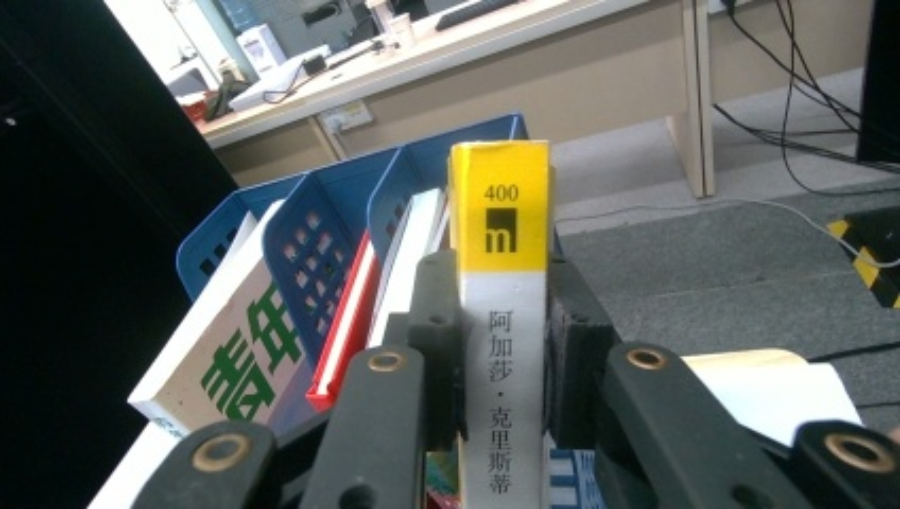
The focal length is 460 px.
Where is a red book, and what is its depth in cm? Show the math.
Location: (349, 334)
Endpoints: (335, 319), (369, 331)
Apparent size = √((369 - 335)² + (331 - 319)²) = 36 px
True size ≈ 1.8 cm
Depth = focal length × true size / apparent size = 460 × 1.8 / 36 = 23.0 cm
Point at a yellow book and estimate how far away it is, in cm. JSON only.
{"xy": [502, 174], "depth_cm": 8.0}
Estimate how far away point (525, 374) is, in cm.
8.6
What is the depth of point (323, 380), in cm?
20.6
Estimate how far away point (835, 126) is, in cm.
158.9
